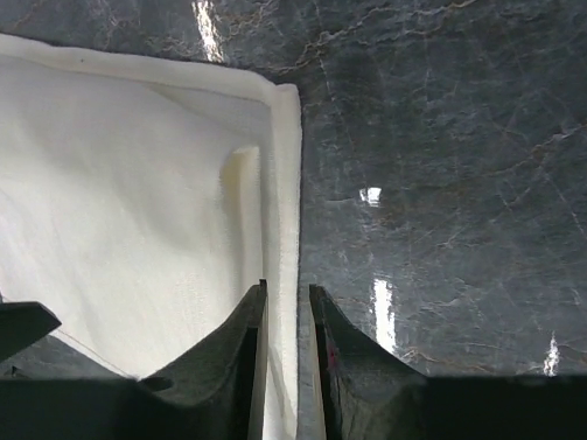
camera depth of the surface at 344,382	73 mm
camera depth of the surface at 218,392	65 mm
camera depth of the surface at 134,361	315 mm
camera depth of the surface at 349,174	162 mm
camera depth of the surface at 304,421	266 mm
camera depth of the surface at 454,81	130 mm
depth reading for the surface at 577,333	153 mm
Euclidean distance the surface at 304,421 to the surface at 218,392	224 mm
